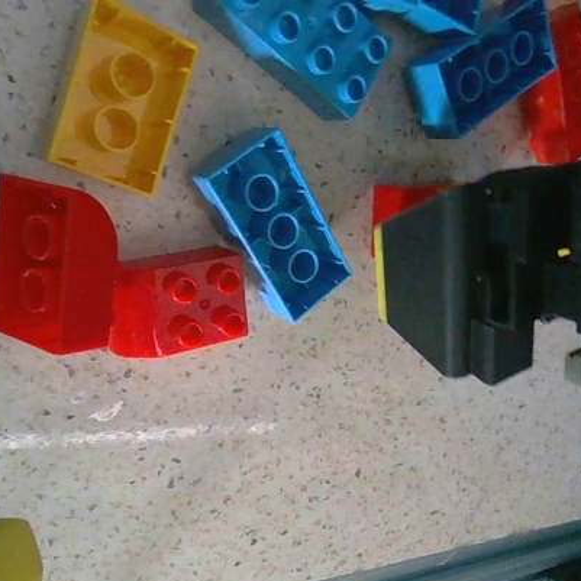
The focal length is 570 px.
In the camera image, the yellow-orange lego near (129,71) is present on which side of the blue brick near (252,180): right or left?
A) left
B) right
A
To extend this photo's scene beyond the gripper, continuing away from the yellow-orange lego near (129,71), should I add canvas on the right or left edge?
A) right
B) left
A
